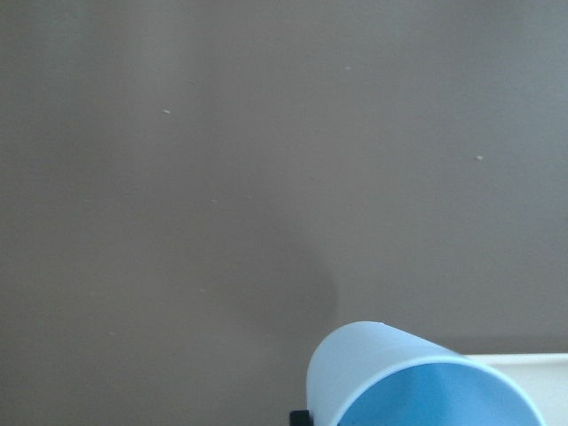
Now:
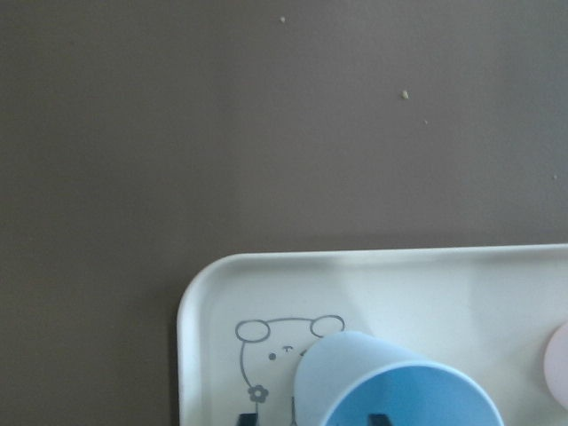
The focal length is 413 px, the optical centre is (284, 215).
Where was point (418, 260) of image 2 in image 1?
out of view
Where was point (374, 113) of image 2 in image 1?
out of view
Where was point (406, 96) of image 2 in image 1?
out of view
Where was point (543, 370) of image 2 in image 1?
out of view
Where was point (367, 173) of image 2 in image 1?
out of view
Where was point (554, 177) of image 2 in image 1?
out of view
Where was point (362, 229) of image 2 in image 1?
out of view
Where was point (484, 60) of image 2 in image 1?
out of view
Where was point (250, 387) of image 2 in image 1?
out of view
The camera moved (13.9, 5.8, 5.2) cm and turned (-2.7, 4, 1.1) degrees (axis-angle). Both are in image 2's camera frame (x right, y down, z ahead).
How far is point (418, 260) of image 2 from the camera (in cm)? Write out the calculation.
In image 1: out of view, so can't triangulate
Depth ≈ 23.6 cm
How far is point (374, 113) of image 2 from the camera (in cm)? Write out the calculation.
In image 1: out of view, so can't triangulate
Depth ≈ 23.6 cm
